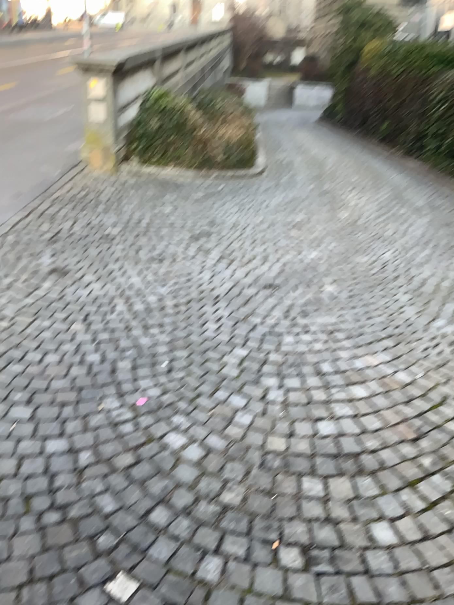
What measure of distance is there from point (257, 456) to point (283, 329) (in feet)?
3.15

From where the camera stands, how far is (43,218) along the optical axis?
4.00 meters

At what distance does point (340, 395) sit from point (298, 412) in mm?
236

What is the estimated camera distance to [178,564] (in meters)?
1.60

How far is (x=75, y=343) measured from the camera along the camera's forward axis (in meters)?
2.62

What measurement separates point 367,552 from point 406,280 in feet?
7.37

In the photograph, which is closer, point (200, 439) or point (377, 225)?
point (200, 439)

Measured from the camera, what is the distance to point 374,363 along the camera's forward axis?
2.60m

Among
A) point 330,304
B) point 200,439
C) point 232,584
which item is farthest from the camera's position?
point 330,304

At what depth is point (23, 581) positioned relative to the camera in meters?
1.54

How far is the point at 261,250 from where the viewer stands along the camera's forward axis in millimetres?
3855

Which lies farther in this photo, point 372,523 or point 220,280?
point 220,280

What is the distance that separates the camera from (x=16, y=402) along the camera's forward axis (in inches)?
87.9

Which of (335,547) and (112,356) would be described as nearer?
(335,547)

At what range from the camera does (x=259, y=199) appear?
191 inches

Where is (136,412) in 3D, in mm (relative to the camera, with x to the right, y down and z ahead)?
(-384, 468, 2219)

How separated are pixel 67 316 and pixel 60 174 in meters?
2.52

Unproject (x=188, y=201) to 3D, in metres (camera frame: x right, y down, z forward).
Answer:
(-0.34, -0.89, 4.58)

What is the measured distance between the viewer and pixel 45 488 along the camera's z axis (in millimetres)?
1848

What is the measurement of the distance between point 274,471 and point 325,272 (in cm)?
188

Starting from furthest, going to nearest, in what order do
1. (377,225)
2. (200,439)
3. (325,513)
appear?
(377,225) → (200,439) → (325,513)

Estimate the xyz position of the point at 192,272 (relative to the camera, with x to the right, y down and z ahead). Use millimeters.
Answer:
(-222, -196, 3424)

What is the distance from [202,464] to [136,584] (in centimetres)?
53
